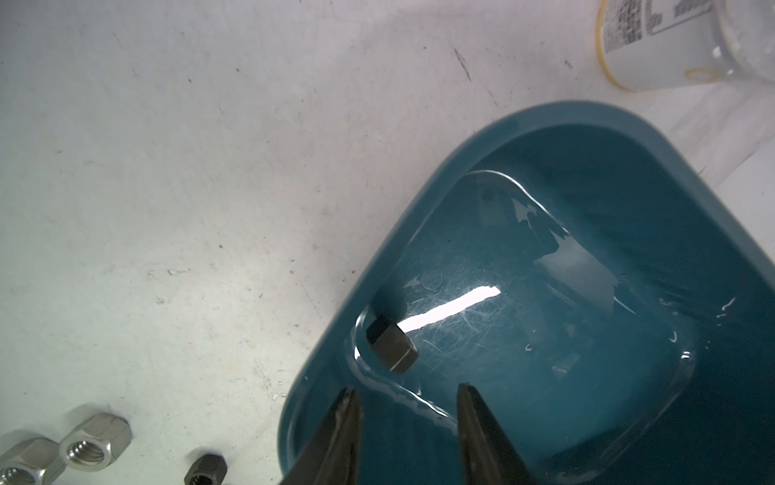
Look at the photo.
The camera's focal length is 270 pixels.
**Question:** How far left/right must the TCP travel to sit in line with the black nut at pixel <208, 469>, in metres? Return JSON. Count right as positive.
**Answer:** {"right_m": -0.109}

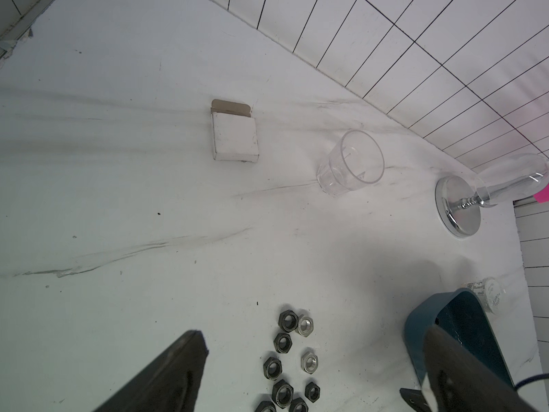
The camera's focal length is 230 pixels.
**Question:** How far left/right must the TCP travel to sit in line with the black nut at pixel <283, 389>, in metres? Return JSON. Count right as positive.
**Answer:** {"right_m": -0.027}

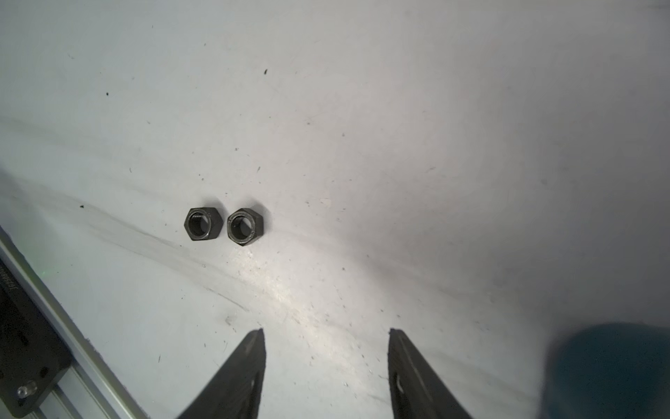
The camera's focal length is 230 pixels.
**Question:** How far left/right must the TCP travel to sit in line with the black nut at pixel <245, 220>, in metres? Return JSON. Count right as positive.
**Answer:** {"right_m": -0.064}

